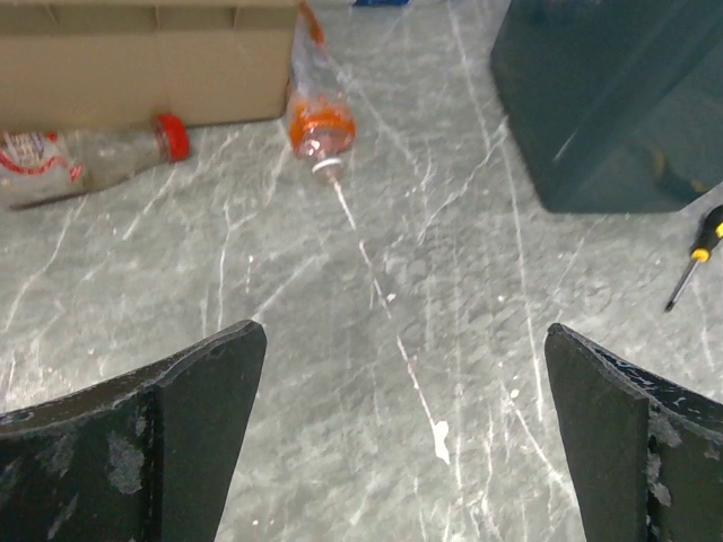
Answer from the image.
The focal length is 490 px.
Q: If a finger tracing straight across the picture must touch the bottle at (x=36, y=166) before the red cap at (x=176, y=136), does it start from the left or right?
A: left
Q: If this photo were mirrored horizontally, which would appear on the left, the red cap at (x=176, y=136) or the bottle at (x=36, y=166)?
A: the red cap
